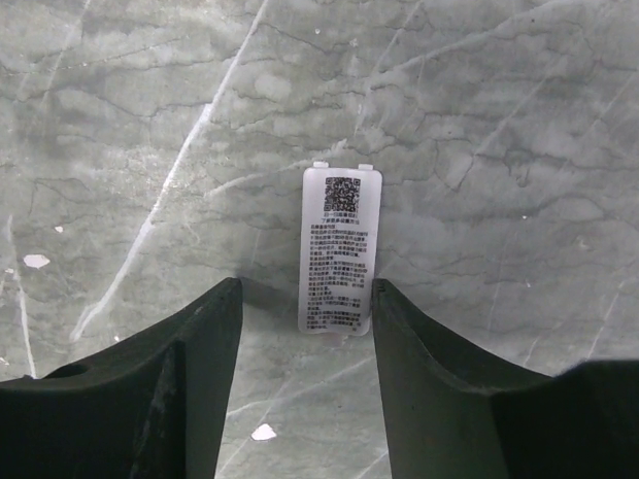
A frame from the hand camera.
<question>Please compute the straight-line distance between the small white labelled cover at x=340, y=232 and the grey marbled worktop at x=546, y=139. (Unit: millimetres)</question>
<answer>69</answer>
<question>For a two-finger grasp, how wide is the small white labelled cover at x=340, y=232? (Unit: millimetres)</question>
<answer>25</answer>
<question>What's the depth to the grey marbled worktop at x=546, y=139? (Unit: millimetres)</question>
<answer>135</answer>
